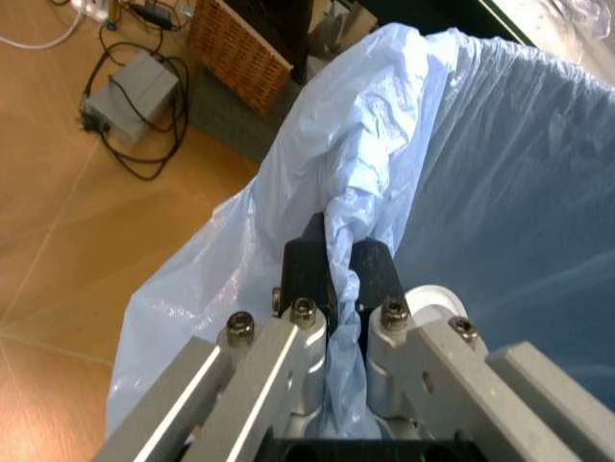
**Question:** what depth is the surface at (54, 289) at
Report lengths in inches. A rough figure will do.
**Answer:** ~25 inches.

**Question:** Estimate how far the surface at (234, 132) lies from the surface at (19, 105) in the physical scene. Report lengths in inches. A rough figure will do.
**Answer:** ~21 inches.

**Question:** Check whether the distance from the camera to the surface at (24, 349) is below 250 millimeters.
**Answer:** No.

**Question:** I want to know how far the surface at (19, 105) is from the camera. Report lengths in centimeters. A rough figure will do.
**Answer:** ~74 centimeters.

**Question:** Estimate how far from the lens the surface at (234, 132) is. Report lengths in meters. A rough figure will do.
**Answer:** ~0.99 meters.

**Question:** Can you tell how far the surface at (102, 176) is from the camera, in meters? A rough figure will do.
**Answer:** ~0.78 meters.

